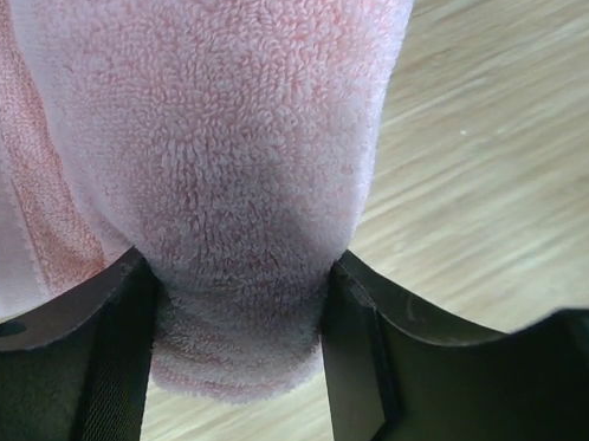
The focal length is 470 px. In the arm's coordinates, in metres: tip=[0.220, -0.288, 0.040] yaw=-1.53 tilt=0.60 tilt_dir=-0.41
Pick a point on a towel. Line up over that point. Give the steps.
Towel: pixel (111, 76)
Going straight down, the gripper lands at: (242, 242)
Error right in the image ≈ -0.036 m
Error up in the image ≈ 0.057 m
Image right, in the arm's axes = (cos(yaw), sin(yaw)) = (cos(-1.53), sin(-1.53)) = (0.041, -0.999)
Image up, in the arm's axes = (-sin(yaw), cos(yaw)) = (0.999, 0.041)
Move = error right * image right + error up * image up = -0.036 * (0.041, -0.999) + 0.057 * (0.999, 0.041) = (0.055, 0.038) m
New position = tip + move = (0.220, -0.288) + (0.055, 0.038) = (0.275, -0.250) m
Length of the move = sqrt(0.055^2 + 0.038^2) = 0.067 m
Lined up before the move (within 0.02 m)? 0.067 >= 0.02, so no
